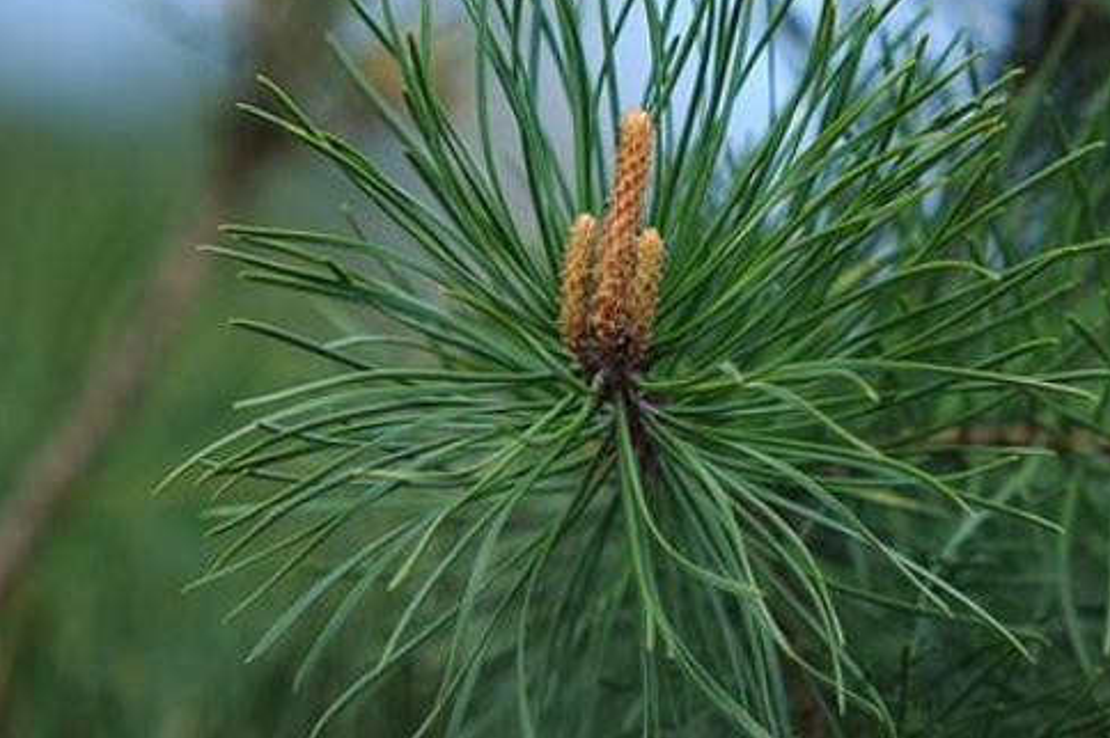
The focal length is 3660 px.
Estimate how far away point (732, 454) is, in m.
0.47
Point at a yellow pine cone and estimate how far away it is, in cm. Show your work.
Location: (622, 223)
Edge pixels: (604, 340), (638, 111)
Apparent size = sqrt((638 - 604)^2 + (340 - 111)^2) = 232 px
Real size: about 2.8 cm
Distance from the camera = focal length * real size / apparent size = 3660 * 2.8 / 232 = 44.2 cm
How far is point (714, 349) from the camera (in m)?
0.47
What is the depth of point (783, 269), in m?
0.47
